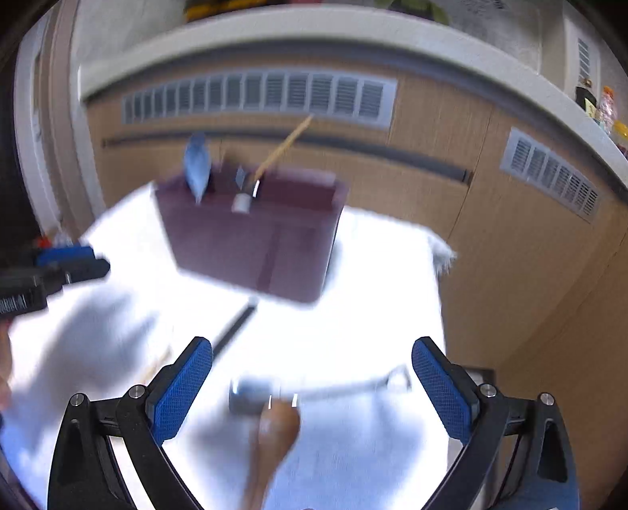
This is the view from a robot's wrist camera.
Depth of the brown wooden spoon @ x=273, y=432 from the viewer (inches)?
Roughly 5.5in from the viewpoint.
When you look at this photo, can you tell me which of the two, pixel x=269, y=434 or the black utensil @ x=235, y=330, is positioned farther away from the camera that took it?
The more distant is the black utensil @ x=235, y=330.
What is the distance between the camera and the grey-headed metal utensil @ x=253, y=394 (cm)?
Looks like 17.2cm.
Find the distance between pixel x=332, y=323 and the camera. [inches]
It's 9.3in away.
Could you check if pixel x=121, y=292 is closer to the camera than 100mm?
no
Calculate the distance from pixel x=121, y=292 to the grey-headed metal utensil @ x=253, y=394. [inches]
It comes to 8.1in.
